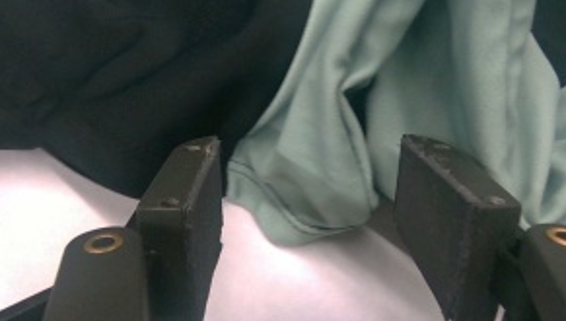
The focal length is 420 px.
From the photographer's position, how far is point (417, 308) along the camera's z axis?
0.390ft

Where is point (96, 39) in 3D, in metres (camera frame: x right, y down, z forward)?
(-0.063, -0.041, 0.144)

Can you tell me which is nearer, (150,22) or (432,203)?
(432,203)

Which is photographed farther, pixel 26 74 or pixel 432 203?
pixel 26 74

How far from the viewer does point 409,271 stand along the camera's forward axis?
0.123 m

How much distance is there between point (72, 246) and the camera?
7.1cm

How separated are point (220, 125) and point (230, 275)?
0.049 m

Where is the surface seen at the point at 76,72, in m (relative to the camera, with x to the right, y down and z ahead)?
(-0.072, -0.030, 0.147)

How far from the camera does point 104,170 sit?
0.137 m

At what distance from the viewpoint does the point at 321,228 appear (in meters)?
0.126

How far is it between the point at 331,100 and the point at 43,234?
12.0 centimetres

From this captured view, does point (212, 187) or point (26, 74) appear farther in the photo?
point (26, 74)

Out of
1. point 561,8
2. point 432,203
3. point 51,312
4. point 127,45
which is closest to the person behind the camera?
point 51,312

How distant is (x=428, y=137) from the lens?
0.102m

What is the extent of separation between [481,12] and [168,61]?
0.320ft

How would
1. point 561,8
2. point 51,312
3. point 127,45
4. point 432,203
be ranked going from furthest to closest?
point 127,45
point 561,8
point 432,203
point 51,312

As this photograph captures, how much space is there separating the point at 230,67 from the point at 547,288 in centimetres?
10.4

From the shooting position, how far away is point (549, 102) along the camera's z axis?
104 millimetres

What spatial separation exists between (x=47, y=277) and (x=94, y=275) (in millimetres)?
104

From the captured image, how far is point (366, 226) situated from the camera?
0.131 meters

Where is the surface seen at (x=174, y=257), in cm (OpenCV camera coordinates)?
(-1.9, 1.7, 7.3)

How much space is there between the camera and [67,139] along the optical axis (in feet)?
0.469
